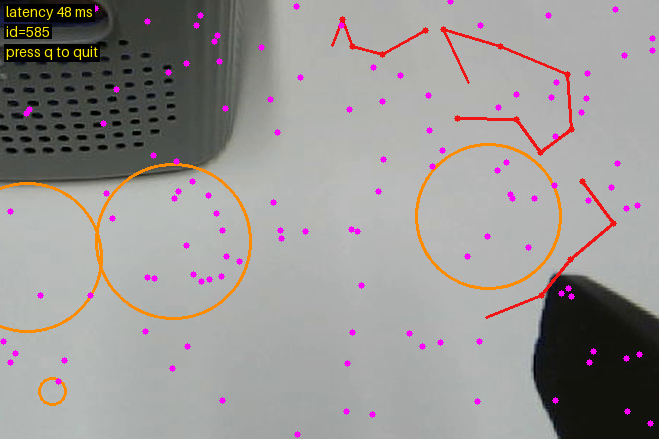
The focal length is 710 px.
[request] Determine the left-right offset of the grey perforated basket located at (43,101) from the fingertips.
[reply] 0.109 meters left
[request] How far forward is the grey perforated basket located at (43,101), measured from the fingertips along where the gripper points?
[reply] 0.263 meters
